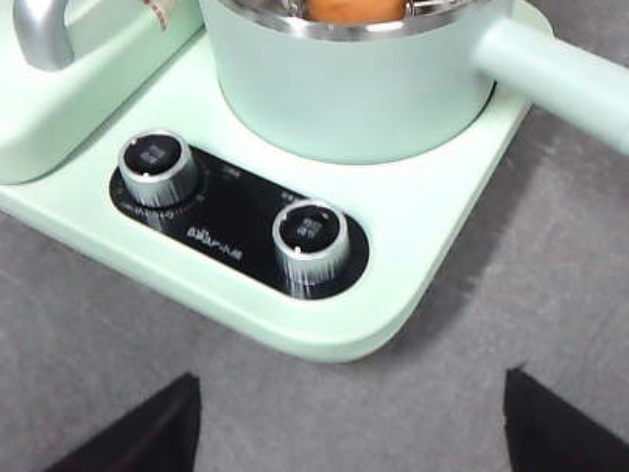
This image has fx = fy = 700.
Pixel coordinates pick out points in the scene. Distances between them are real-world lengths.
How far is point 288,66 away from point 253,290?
The distance is about 9.9 cm.
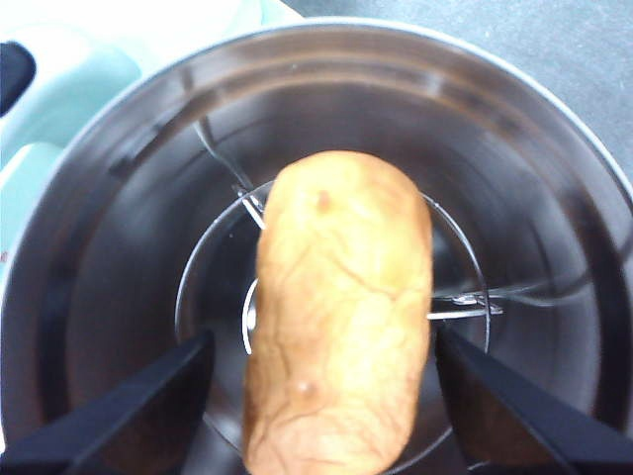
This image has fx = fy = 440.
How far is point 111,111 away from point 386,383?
The distance is about 9.0 cm.
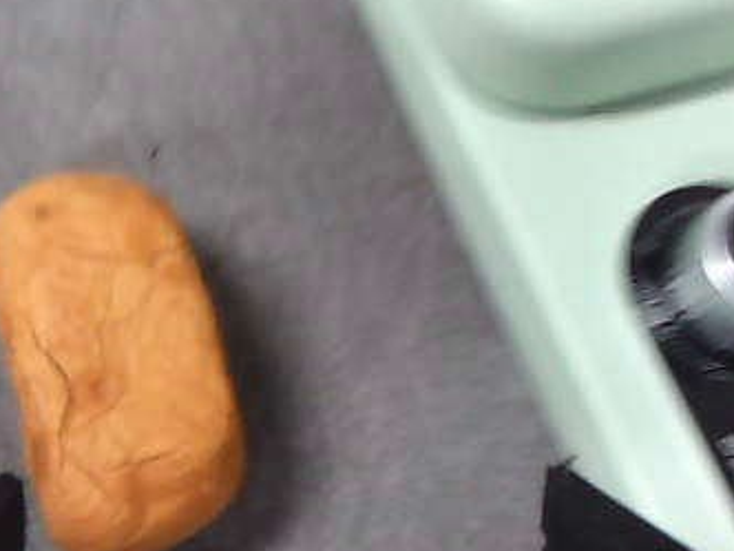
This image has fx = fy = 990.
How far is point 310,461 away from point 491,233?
The distance is about 7.5 cm.
